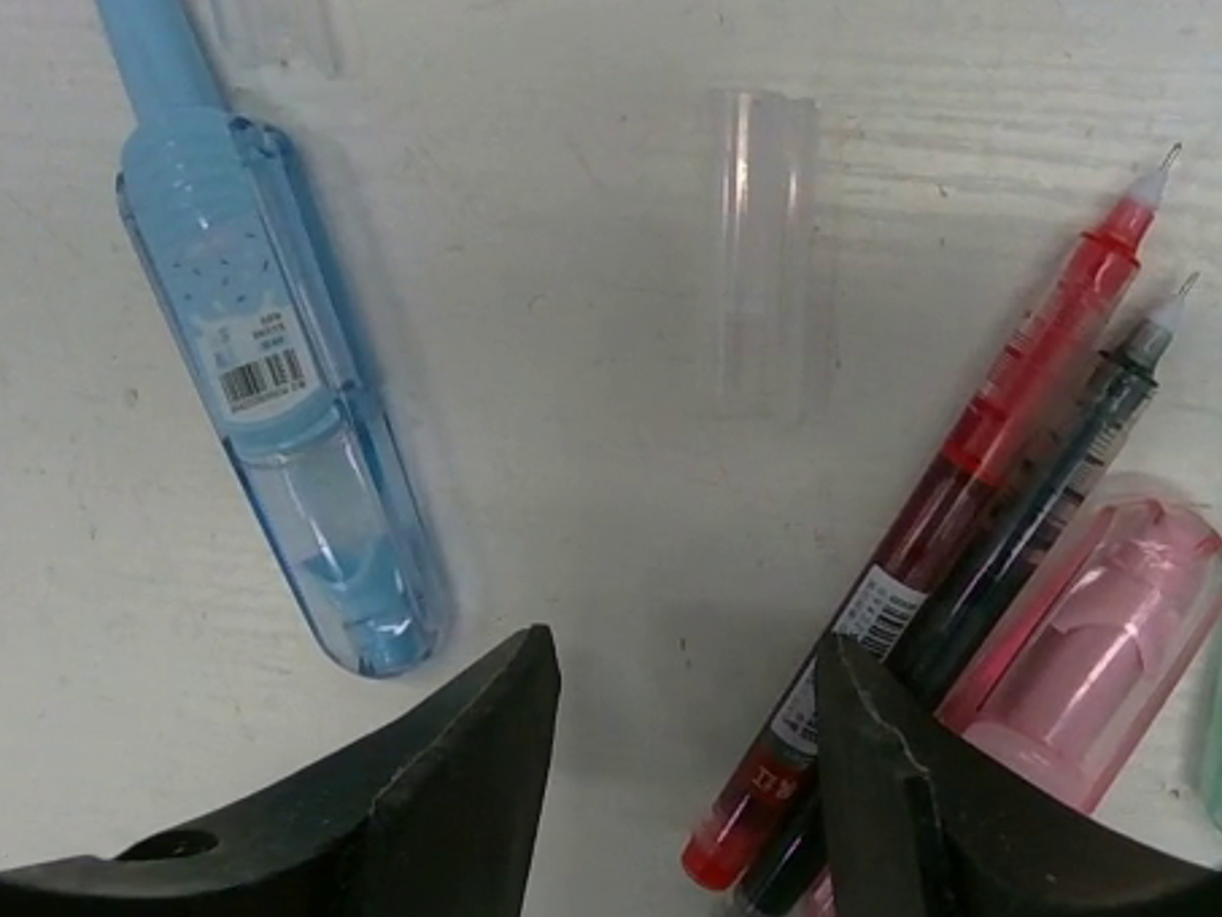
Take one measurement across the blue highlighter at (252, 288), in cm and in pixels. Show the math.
Physical size ≈ 2.6 cm
Endpoints: (168, 322), (333, 256)
Size in pixels = √((333 - 168)² + (322 - 256)²) = 178 px
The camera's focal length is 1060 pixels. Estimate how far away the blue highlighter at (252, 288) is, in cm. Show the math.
Distance from the camera = focal length × physical size / size in pixels = 1060 × 2.6 / 178 = 15.5 cm
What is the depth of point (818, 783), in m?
0.159
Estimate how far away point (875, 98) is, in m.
0.141
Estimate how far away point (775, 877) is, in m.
0.162
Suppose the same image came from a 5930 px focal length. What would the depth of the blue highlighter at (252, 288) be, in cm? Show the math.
Distance from the camera = focal length × physical size / size in pixels = 5930 × 2.6 / 178 = 86.6 cm
